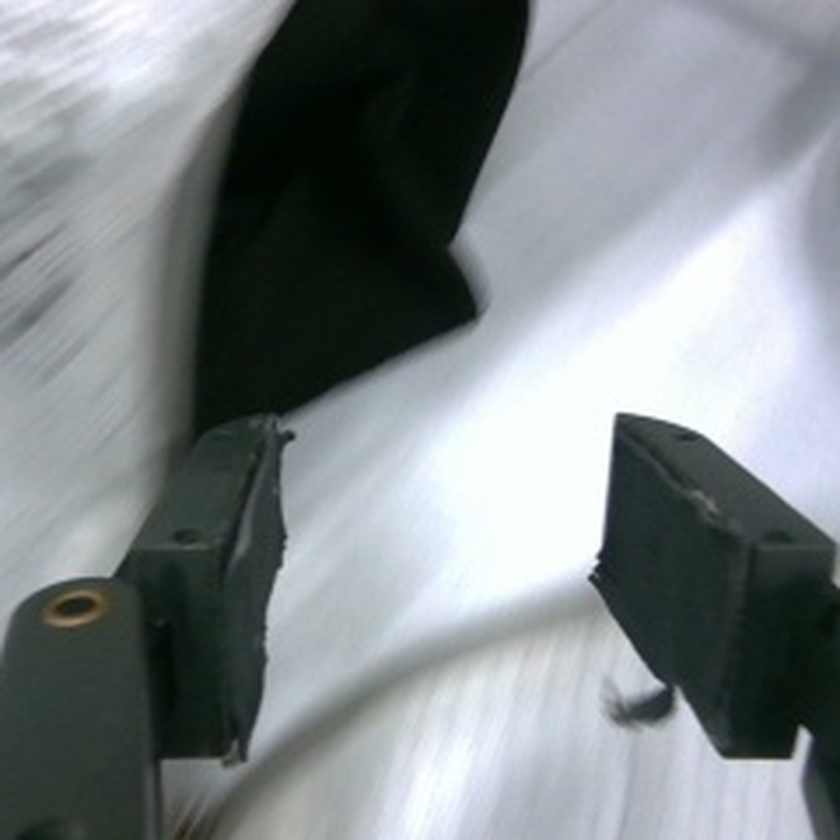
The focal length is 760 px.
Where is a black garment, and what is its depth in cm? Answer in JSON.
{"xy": [383, 78], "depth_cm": 19.2}
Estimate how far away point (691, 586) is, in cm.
7.9
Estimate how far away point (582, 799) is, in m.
0.129
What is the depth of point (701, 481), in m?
0.083
